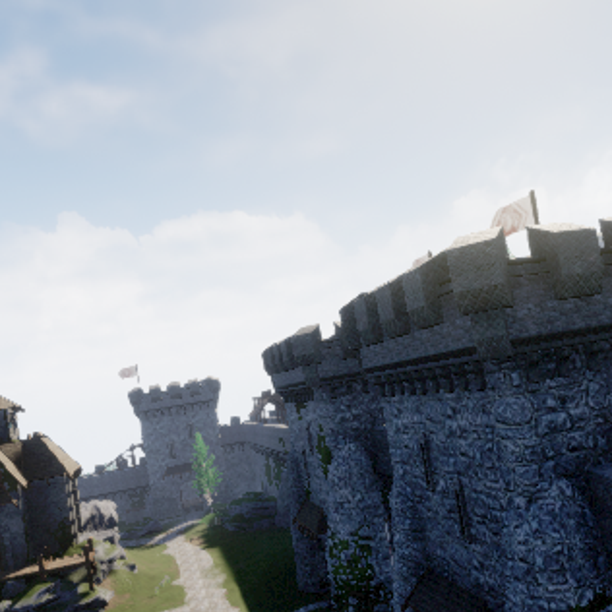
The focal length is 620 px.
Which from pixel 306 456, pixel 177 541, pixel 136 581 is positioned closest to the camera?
pixel 306 456

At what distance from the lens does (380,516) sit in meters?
34.8

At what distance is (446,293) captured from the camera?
18.1 metres

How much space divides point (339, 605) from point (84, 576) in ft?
72.1

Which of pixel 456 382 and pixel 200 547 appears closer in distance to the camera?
pixel 456 382

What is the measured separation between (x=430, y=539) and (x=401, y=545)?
1.90 metres

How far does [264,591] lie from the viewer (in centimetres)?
4277

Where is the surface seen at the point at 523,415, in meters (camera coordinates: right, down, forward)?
(6.03, 3.08, 16.64)

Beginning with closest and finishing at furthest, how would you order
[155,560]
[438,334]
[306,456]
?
1. [438,334]
2. [306,456]
3. [155,560]

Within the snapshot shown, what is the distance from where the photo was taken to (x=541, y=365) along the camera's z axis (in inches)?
670

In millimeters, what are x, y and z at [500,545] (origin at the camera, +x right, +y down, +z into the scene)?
(5801, 7149, 17661)

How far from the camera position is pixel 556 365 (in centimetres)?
1712

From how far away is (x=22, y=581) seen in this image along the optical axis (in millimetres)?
42630

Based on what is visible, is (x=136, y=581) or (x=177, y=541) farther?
(x=177, y=541)

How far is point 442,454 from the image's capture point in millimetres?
20733

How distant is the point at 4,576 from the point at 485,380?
39808 mm

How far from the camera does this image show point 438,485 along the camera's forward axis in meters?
21.3

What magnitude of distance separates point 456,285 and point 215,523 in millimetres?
59378

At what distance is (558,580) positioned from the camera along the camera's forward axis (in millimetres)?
15387

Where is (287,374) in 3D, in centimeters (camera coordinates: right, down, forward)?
(-110, 472, 4052)

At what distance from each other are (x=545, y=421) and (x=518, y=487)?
1.97m

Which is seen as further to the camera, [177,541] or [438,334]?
[177,541]

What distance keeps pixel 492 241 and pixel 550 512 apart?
291 inches
